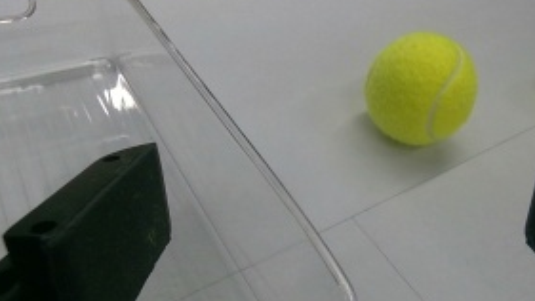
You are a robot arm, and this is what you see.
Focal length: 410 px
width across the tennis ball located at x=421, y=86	6.2 cm.
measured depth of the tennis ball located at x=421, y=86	22.1 cm.
